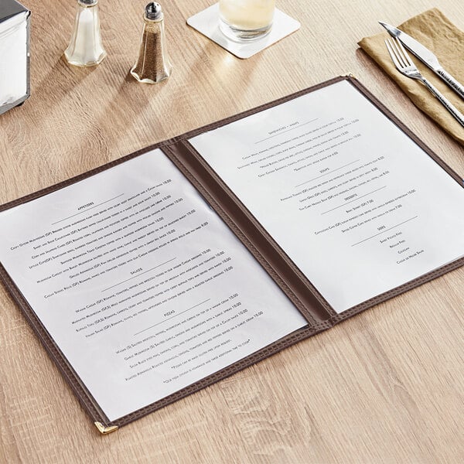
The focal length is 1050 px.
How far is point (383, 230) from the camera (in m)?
1.100
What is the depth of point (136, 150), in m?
1.143
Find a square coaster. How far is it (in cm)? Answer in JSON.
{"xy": [243, 47], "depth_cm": 125.8}
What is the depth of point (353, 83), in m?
1.228
